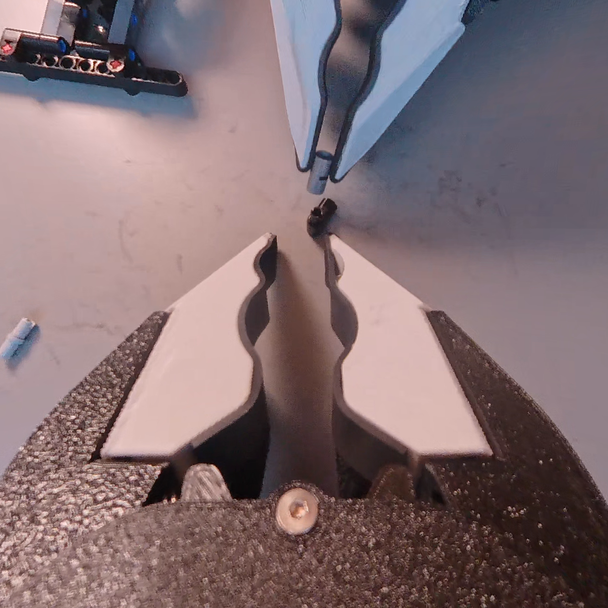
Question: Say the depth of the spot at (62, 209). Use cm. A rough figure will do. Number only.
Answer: 16

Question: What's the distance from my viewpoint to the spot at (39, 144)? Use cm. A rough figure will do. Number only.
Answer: 16

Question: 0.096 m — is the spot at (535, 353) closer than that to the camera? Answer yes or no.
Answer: No.

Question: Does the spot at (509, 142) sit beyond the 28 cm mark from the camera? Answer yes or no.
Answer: No.

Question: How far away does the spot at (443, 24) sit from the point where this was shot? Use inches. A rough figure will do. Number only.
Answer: 4

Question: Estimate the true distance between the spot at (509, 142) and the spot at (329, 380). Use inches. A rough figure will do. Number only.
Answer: 5

